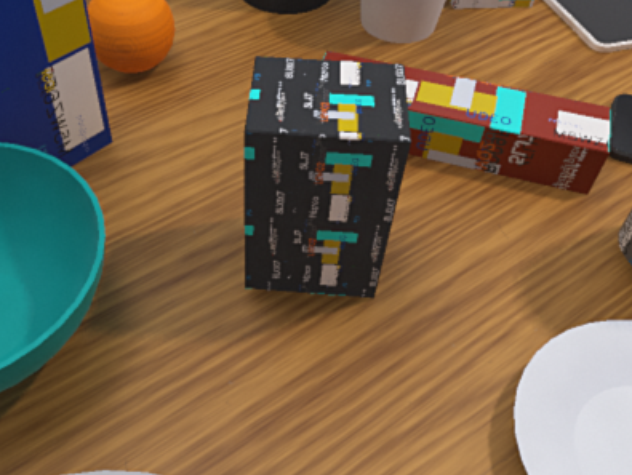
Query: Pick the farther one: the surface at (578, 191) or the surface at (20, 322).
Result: the surface at (578, 191)
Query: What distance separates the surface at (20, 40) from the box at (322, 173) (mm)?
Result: 193 mm
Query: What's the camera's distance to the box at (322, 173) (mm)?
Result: 338 mm
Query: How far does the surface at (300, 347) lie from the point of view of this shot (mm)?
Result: 388 mm
